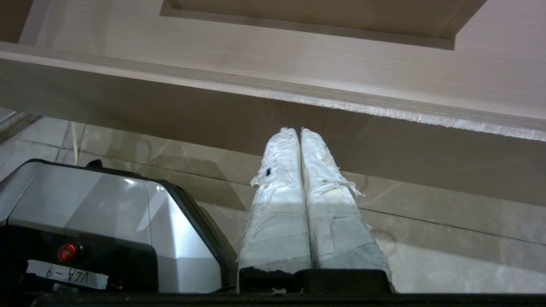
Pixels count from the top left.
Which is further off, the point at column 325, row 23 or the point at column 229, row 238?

The point at column 229, row 238.

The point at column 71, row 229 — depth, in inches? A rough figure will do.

16 inches.

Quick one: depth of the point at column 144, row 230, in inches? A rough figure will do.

16 inches.

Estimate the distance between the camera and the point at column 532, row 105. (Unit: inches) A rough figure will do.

14 inches.

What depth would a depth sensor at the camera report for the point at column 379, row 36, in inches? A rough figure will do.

15 inches.

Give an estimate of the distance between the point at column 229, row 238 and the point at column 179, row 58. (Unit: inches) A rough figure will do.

15 inches.

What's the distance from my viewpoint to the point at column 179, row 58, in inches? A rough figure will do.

16 inches.

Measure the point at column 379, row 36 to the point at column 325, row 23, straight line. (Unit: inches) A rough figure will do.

3 inches.

